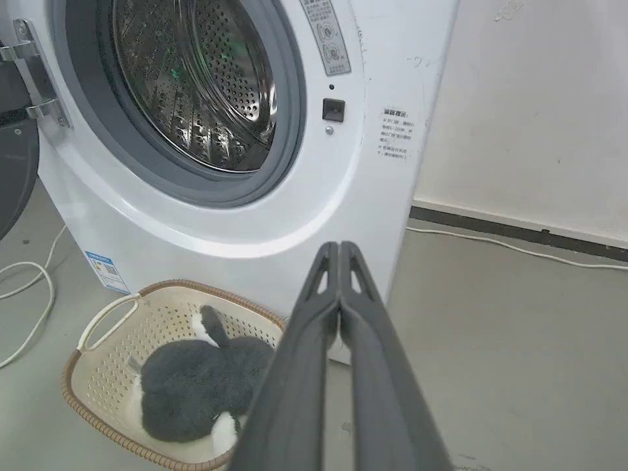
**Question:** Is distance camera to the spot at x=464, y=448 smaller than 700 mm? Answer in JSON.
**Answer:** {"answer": true}

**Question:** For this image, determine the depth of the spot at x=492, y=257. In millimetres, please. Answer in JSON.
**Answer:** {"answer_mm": 830}

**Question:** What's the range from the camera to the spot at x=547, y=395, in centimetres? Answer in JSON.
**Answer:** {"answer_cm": 55.9}

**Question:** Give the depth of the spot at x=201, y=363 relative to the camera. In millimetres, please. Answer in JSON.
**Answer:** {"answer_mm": 491}

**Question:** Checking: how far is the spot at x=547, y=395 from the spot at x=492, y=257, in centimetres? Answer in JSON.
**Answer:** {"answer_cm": 36.5}

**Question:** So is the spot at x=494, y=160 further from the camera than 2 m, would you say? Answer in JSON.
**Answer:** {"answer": false}

